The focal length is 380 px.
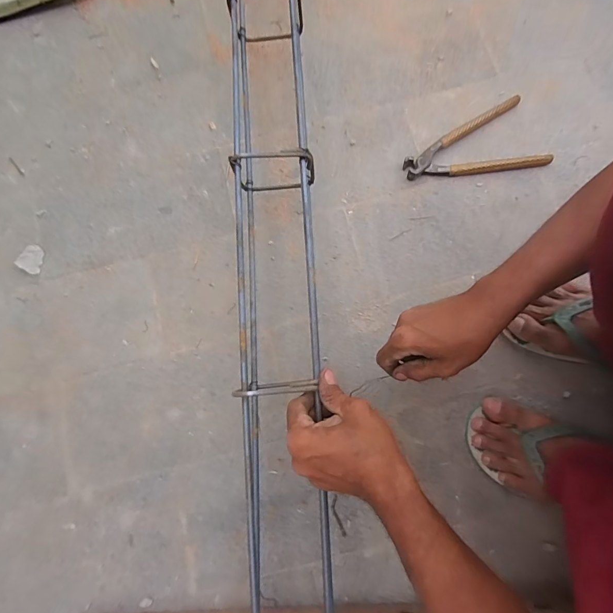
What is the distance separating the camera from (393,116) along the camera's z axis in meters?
0.59

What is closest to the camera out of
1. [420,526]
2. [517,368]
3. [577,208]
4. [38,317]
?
[420,526]

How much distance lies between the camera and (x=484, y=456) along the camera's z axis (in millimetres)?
459

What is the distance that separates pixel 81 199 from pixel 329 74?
43.8 cm

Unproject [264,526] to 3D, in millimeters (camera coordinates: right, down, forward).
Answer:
(-51, 276, 473)

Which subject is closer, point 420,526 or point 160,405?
point 420,526

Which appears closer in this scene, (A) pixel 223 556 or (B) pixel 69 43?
(A) pixel 223 556

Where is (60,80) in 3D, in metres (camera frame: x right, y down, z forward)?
(-0.408, -0.378, 0.653)

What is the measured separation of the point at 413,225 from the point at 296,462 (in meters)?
0.37

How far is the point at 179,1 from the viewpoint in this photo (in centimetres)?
66.9

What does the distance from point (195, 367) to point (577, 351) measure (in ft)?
1.66

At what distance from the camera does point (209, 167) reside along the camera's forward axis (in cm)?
59.7

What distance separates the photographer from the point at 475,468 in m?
0.47

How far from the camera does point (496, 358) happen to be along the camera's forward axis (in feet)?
1.64

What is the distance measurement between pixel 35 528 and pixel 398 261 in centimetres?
59.6

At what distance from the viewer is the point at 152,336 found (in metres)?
0.54

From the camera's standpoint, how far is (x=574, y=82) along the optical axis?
581 millimetres

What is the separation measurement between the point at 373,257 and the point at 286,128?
0.830 feet

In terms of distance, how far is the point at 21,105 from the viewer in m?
0.65

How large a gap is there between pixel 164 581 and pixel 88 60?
79.7 centimetres

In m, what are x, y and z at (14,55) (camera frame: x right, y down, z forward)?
(-0.489, -0.422, 0.664)

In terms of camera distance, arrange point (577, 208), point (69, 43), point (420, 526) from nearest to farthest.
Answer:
point (420, 526)
point (577, 208)
point (69, 43)
